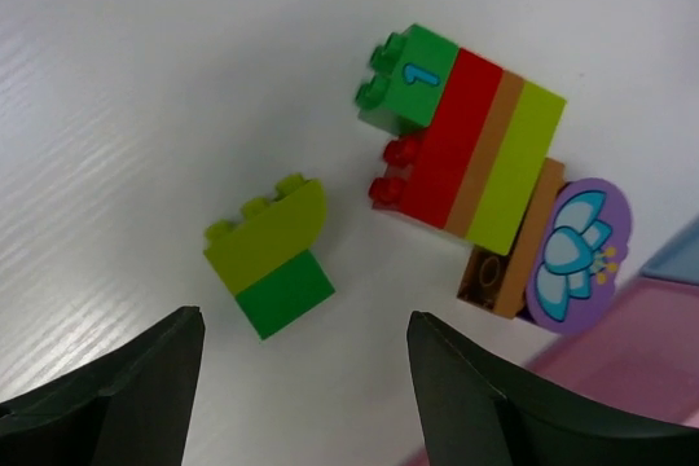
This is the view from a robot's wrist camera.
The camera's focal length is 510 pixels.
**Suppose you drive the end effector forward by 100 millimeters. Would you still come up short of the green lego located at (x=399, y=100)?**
Nope.

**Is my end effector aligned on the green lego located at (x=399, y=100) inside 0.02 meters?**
Nope.

